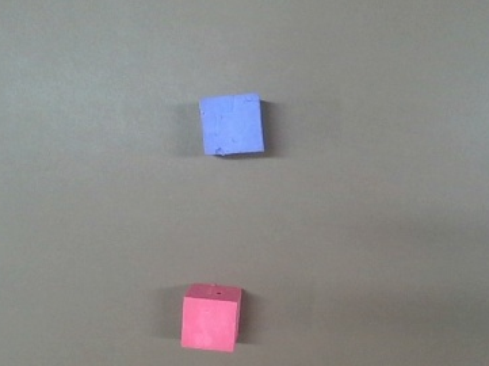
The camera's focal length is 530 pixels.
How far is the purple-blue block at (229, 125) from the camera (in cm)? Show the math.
Real span ≈ 6.0 cm
Endpoints: (203, 128), (261, 122)
Span in the image = √((261 - 203)² + (128 - 122)²) = 58 px
Depth = focal length · real span / span in the image = 530 · 6.0 / 58 = 54.8 cm
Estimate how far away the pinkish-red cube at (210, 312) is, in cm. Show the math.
Real span ≈ 7.4 cm
Endpoints: (207, 348), (214, 285)
Span in the image = √((214 - 207)² + (348 - 285)²) = 63 px
Depth = focal length · real span / span in the image = 530 · 7.4 / 63 = 62.3 cm
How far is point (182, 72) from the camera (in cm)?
59.0
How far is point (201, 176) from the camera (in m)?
0.612
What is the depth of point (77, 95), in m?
0.597
